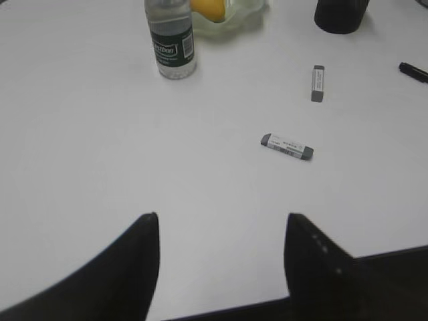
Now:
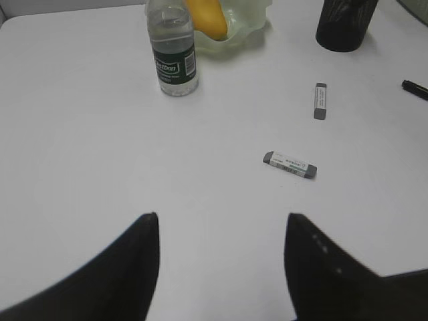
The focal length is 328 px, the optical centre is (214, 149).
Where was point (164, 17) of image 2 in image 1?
out of view
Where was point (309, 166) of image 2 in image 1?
[305, 147]
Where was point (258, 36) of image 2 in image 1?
[256, 17]
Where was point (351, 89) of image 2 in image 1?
[348, 71]
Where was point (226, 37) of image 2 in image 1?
[224, 19]
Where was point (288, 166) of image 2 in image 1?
[285, 148]
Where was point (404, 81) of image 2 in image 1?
[401, 64]
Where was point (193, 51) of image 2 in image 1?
[191, 33]
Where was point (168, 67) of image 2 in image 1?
[166, 49]
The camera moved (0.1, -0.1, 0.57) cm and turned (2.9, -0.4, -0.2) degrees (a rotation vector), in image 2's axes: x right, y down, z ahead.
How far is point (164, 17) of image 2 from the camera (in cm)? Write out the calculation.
Same point in image 1: out of view, so can't triangulate
Depth: about 40.9 cm
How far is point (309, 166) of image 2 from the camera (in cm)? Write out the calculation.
Same point in image 1: (305, 147)
Lens distortion: small
Without the rotation = (305, 147) rotated by (-2.9, 0.4, 0.2) degrees = (308, 164)
Disparity in y = 164 - 166 = -2 px, too small to triangulate
Depth: about 39.9 cm
